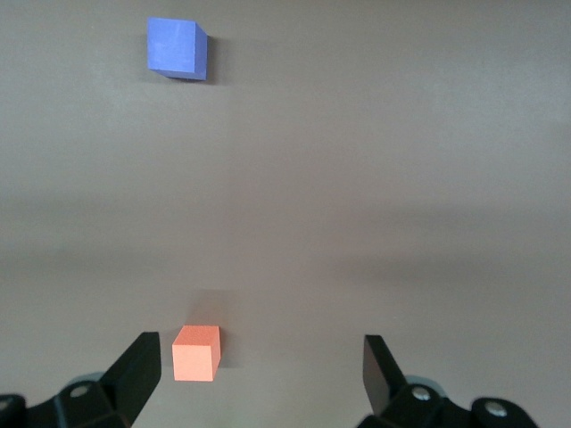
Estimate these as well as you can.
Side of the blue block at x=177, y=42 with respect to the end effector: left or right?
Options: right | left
left
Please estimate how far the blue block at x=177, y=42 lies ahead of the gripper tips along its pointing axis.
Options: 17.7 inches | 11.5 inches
11.5 inches
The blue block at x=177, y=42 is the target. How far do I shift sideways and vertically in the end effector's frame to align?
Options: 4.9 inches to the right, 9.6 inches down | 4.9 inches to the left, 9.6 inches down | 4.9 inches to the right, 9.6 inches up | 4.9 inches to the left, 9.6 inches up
4.9 inches to the left, 9.6 inches up
